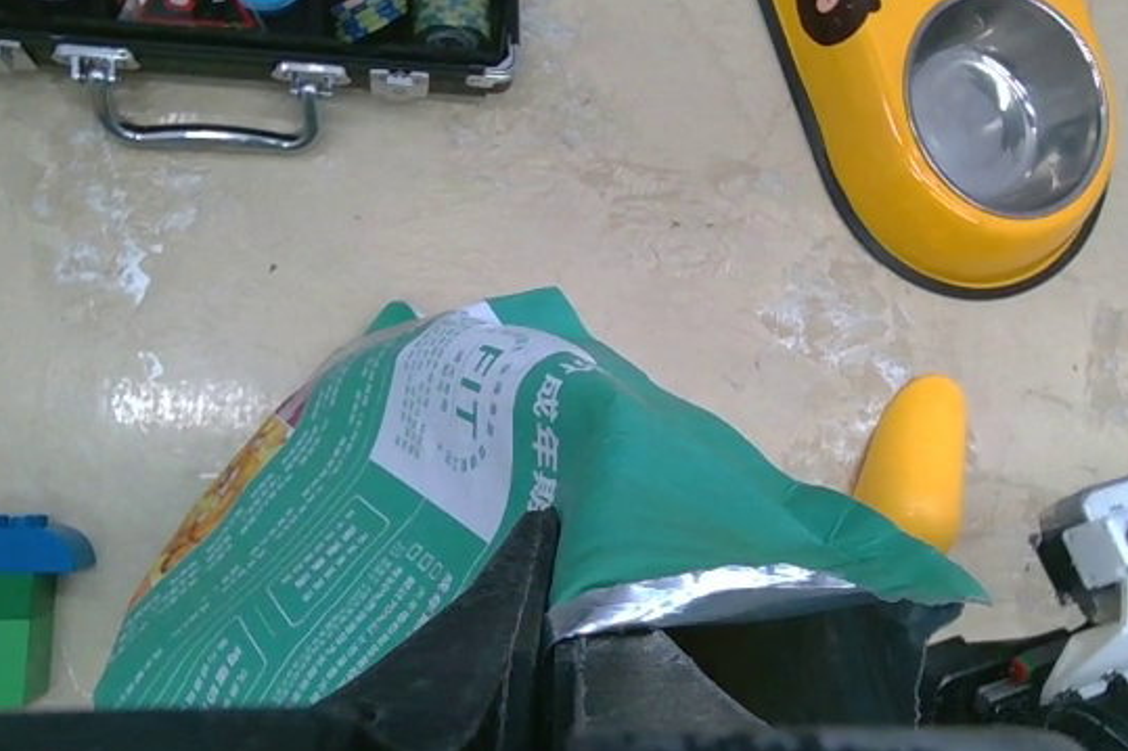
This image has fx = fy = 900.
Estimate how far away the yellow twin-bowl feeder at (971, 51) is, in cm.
54.7
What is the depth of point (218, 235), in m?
0.448
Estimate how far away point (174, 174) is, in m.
0.445
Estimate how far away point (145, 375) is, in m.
0.434
